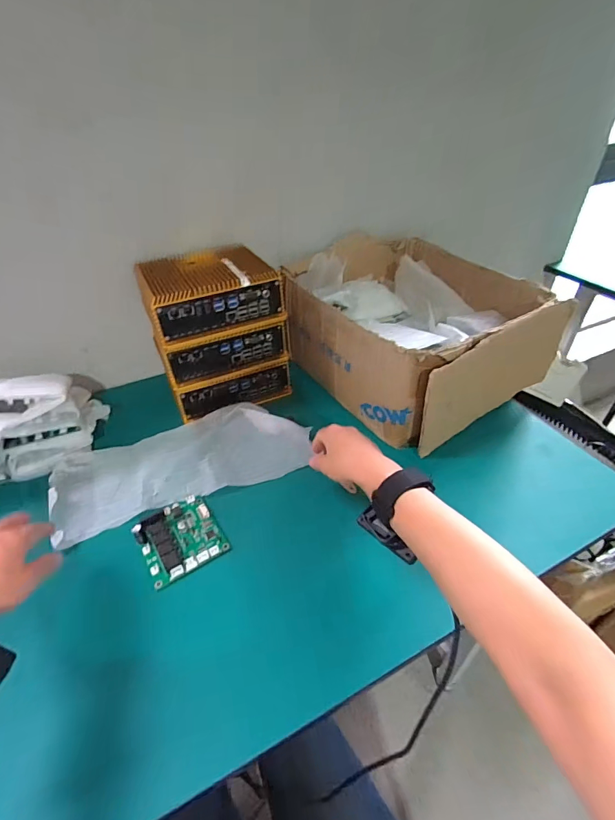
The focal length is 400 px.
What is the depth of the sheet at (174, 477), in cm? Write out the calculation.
Opposite edges: (48, 517), (309, 429)
True size ≈ 38.6 cm
Size in the image = √((309 − 48)² + (517 − 429)²) = 275 px
Depth = focal length × true size ÷ size in the image = 400 × 38.6 ÷ 275 = 56.1 cm
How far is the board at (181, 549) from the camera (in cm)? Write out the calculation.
Opposite edges: (144, 559), (216, 520)
True size ≈ 9.8 cm
Size in the image = √((216 − 144)² + (559 − 520)²) = 82 px
Depth = focal length × true size ÷ size in the image = 400 × 9.8 ÷ 82 = 47.8 cm
